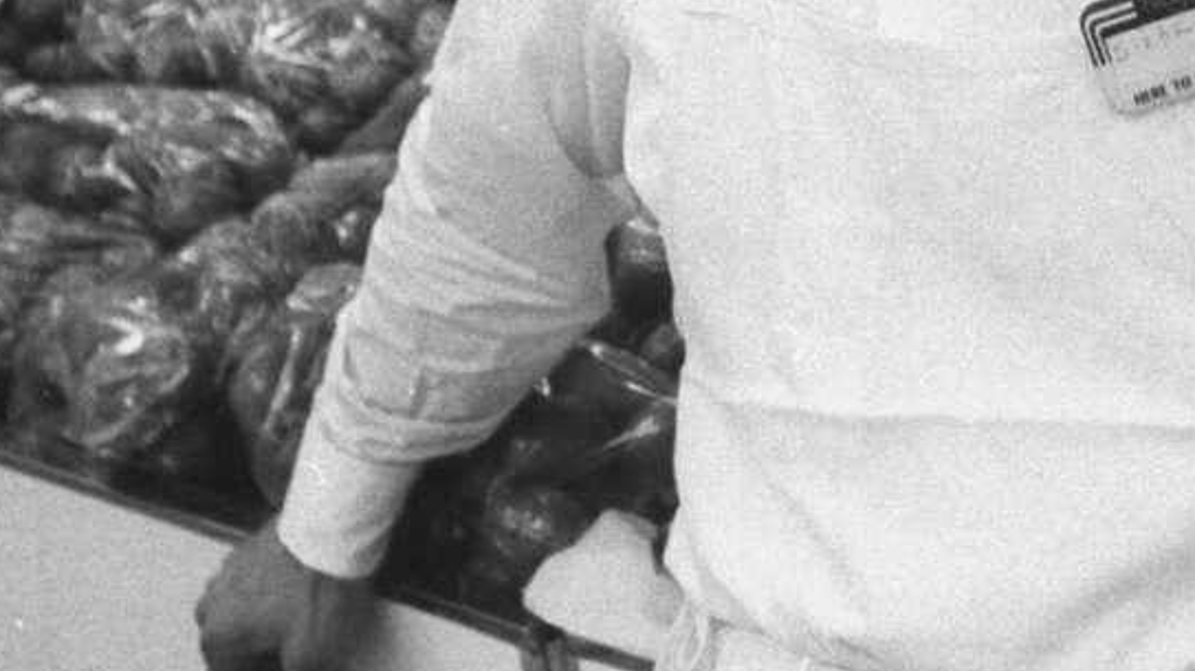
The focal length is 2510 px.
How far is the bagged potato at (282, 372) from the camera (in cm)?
210.5
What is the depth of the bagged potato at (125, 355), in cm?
214.5
